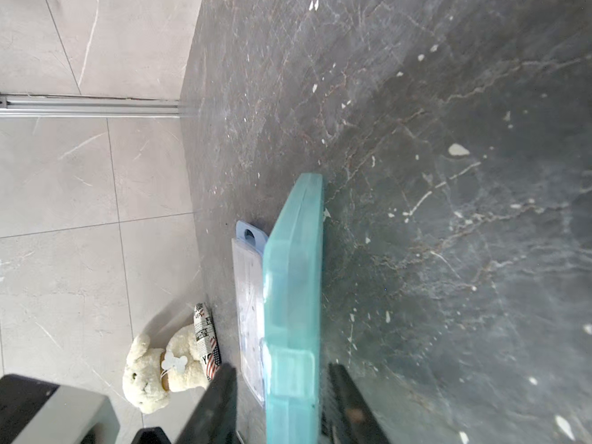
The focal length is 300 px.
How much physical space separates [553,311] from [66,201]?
34.86 inches

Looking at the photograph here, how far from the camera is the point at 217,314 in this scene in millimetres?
648

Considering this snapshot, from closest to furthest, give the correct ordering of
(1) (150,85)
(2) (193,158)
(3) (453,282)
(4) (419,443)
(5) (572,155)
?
(5) (572,155) < (3) (453,282) < (4) (419,443) < (2) (193,158) < (1) (150,85)

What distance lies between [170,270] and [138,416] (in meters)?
0.327

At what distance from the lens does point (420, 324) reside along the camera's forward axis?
17.1 centimetres

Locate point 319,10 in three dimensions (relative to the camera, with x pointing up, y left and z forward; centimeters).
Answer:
(14.1, -1.6, 20.8)

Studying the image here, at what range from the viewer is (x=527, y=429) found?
131 millimetres

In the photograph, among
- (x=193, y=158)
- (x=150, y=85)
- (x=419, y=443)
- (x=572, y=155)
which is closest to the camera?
(x=572, y=155)

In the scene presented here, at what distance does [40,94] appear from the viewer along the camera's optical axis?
67.3 cm

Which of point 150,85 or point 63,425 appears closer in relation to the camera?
point 63,425

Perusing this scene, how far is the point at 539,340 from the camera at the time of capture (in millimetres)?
122

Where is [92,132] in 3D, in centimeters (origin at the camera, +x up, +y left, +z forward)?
(21.5, 52.4, 74.5)

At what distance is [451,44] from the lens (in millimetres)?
132

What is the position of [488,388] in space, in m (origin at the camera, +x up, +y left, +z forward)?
(-0.069, -0.086, 0.143)

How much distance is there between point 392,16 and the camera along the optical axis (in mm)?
156

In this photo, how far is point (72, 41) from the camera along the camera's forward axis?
536 mm

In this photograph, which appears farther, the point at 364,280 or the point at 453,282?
the point at 364,280

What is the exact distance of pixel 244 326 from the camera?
39.1 centimetres

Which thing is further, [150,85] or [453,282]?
[150,85]

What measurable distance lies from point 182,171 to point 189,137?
17.2cm

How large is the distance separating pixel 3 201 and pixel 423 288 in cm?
88.4

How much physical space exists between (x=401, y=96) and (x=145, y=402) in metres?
0.796

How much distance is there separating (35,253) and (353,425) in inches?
33.96
